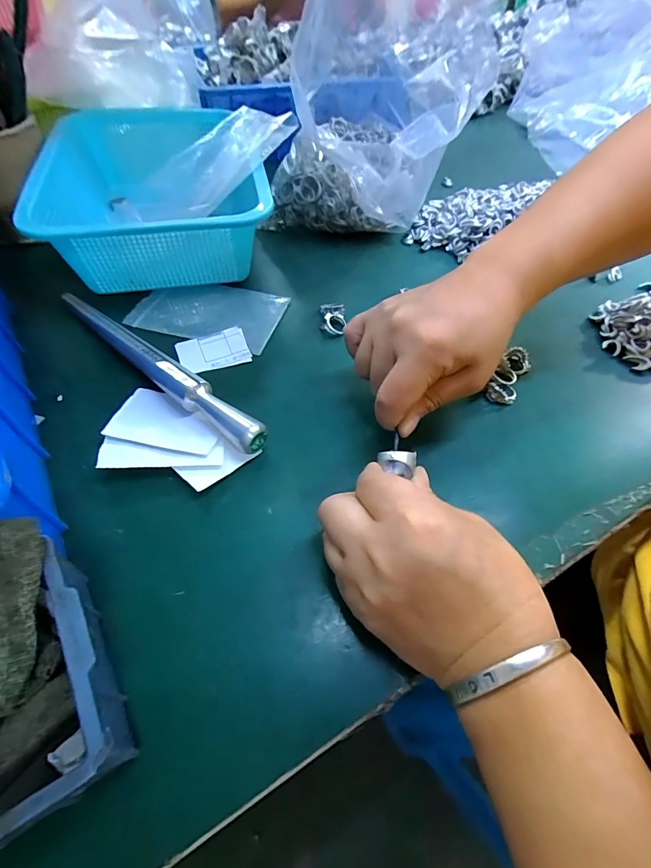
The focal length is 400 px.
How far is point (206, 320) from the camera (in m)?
0.352
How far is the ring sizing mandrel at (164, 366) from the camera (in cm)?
30.0
